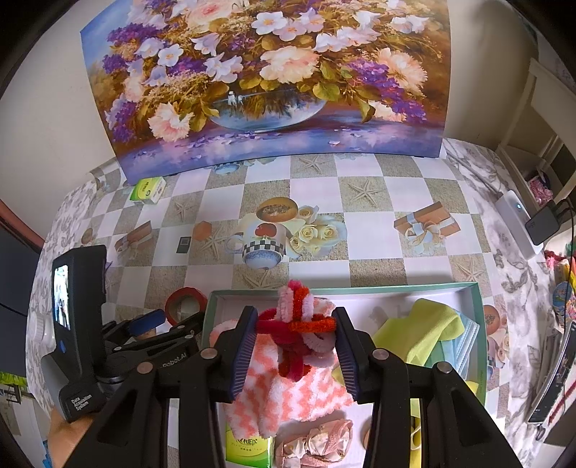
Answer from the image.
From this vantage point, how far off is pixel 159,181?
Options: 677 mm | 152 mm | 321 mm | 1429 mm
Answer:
321 mm
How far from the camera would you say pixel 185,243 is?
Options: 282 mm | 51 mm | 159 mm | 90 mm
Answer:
282 mm
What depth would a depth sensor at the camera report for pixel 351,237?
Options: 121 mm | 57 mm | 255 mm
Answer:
255 mm
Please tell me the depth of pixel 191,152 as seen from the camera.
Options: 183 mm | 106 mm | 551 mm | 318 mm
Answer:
318 mm
